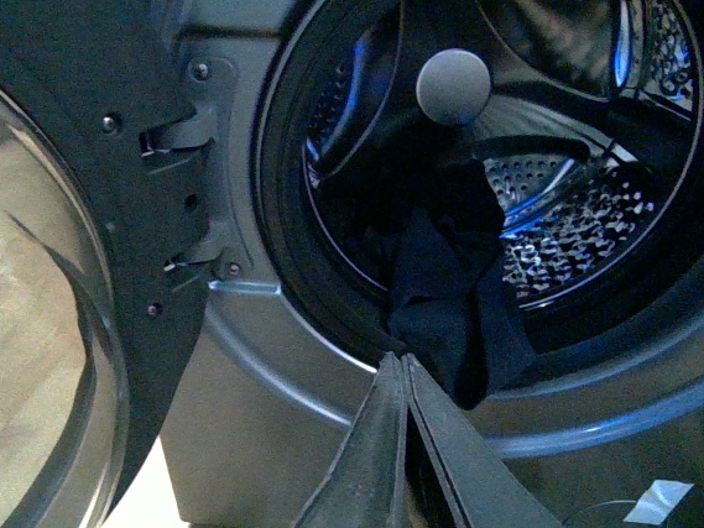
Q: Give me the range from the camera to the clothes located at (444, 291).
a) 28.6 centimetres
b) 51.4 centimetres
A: b) 51.4 centimetres
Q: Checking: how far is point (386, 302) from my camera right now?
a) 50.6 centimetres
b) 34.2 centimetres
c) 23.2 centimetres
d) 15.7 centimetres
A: a) 50.6 centimetres
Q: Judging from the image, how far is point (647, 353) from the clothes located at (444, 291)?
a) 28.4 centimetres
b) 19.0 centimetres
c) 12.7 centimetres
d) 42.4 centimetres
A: b) 19.0 centimetres
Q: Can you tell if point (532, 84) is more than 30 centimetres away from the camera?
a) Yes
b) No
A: a) Yes
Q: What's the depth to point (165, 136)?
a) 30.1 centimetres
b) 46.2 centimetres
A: a) 30.1 centimetres
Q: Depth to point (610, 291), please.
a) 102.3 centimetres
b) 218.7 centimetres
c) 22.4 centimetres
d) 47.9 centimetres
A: d) 47.9 centimetres
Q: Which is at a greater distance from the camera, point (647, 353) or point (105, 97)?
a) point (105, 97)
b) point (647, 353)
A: b) point (647, 353)
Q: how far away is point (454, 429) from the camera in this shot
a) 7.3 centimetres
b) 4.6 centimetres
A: a) 7.3 centimetres
